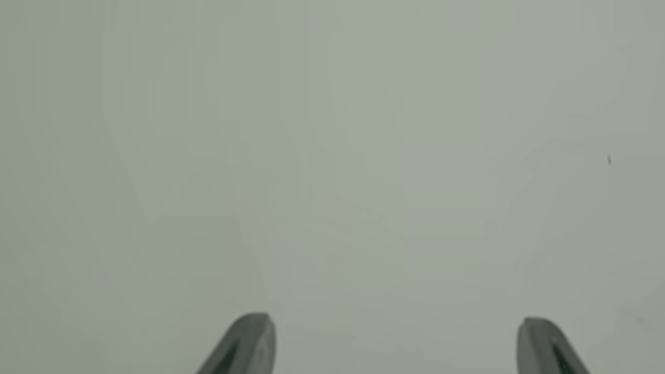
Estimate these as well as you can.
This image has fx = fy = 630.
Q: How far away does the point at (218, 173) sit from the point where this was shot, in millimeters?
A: 700 millimeters.
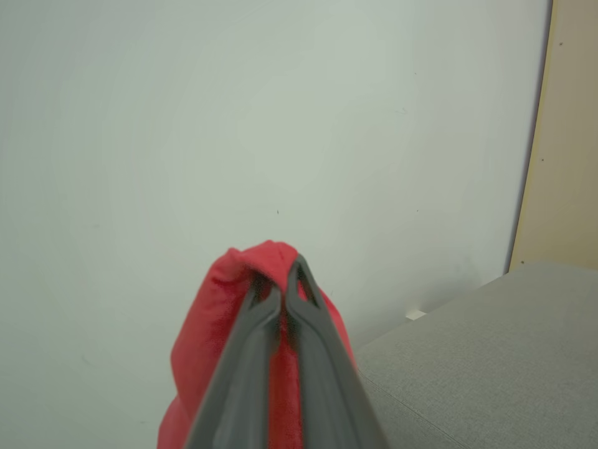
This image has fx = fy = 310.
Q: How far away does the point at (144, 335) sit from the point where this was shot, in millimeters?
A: 552 millimeters.
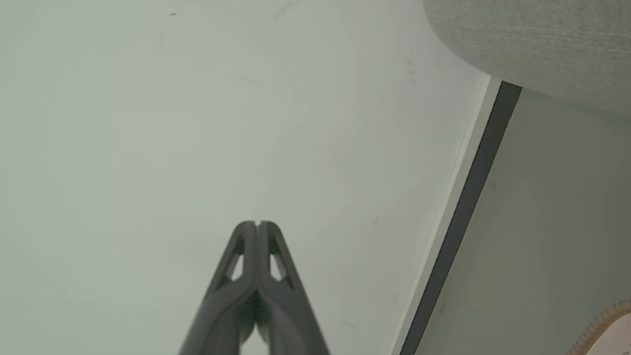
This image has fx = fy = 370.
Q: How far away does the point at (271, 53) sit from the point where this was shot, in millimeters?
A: 597 millimeters.
